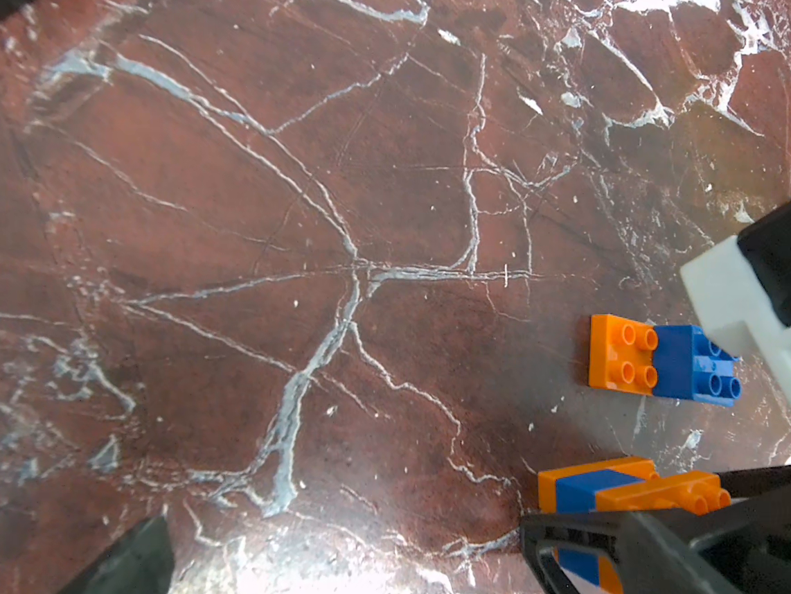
Give me the side offset to the orange brick at column 623, row 344, measured from the fingertips. Roughly is fine. Say it as you would aloud.
Answer: Right: one hundred five millimetres.
Along the line the hand is pointing, how far ahead of the fingertips does the orange brick at column 623, row 344 lie? Roughly is fine. Say it as you would aloud.
Answer: One hundred twelve millimetres.
